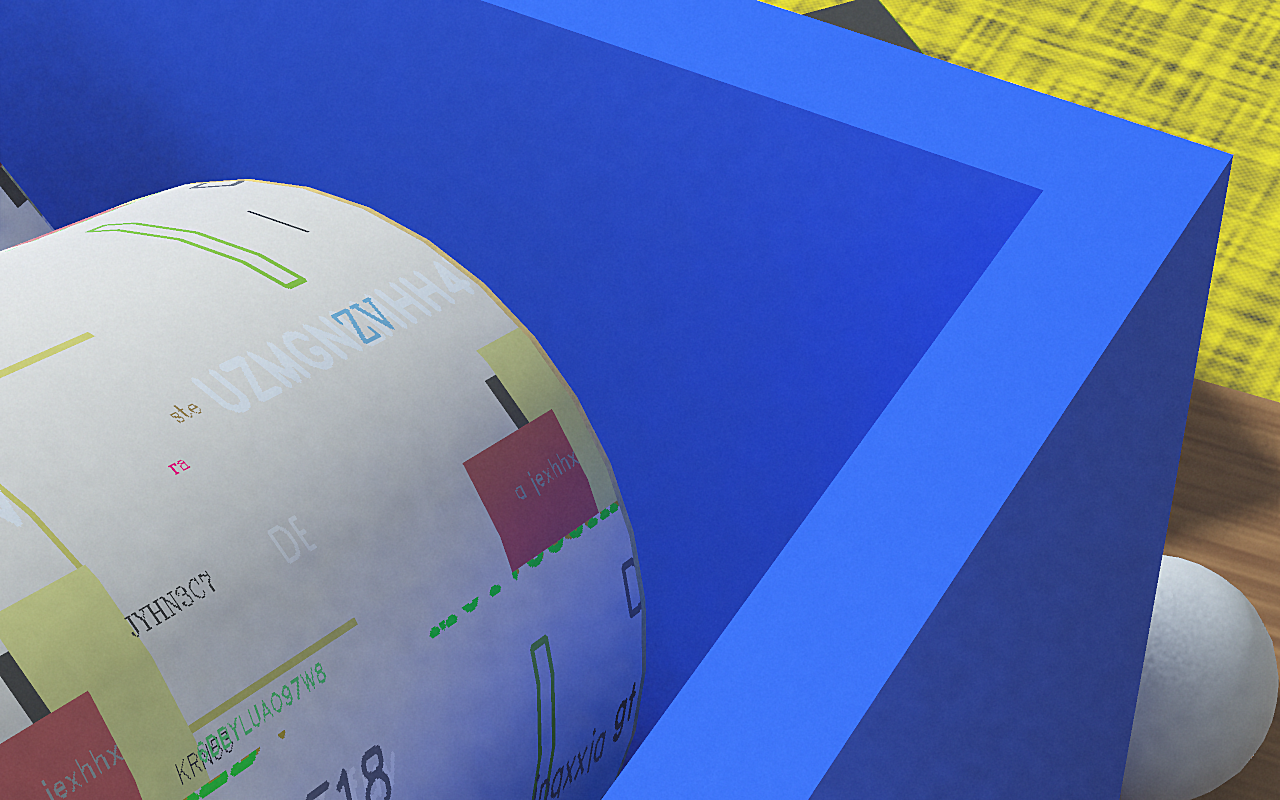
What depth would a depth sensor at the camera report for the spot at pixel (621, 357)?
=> 29.9 centimetres.
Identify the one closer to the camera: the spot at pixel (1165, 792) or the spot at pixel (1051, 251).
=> The spot at pixel (1051, 251).
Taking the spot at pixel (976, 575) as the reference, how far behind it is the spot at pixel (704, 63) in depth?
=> 4.2 centimetres.
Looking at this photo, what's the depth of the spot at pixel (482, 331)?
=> 24.1 centimetres.
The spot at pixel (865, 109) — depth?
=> 26.3 centimetres.
